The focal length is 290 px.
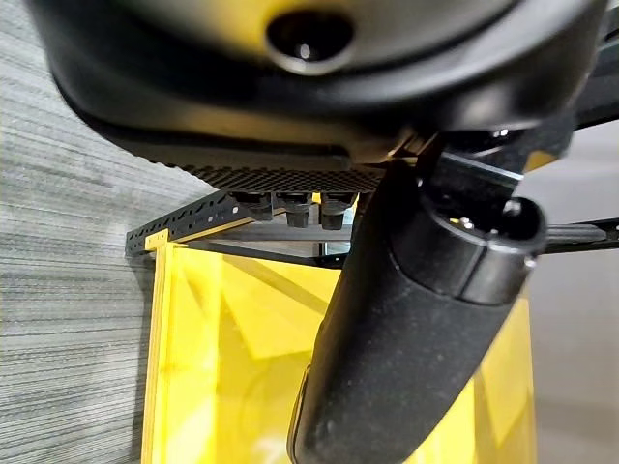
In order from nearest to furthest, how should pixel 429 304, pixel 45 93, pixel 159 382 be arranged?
pixel 429 304 → pixel 159 382 → pixel 45 93

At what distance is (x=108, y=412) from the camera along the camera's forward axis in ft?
1.731

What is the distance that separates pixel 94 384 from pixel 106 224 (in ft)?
0.944

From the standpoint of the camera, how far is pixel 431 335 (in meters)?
0.068

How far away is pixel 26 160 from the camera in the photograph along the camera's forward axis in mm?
483

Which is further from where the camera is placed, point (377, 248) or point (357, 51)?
point (377, 248)

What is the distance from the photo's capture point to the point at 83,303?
0.521 meters

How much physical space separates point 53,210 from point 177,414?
403mm

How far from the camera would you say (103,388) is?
0.526 m

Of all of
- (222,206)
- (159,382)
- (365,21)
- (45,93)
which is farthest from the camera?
(45,93)

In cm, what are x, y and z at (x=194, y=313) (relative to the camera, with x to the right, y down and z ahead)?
(-20.5, 11.2, 47.2)

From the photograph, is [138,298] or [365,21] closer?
[365,21]

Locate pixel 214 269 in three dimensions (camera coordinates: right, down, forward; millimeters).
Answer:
(-185, 43, 500)

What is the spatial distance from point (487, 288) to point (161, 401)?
1.642 feet

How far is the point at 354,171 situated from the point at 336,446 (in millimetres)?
84

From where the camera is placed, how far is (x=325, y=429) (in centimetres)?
9.0

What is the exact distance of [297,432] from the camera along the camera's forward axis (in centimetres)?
10.3

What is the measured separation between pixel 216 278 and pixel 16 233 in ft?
1.053

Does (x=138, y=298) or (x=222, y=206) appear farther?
(x=138, y=298)

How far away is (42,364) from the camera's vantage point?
472 mm

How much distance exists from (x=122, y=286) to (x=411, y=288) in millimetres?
647

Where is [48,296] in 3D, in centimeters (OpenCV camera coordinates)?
(-45.8, 8.7, 48.8)

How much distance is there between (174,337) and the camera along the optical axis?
44.8 cm
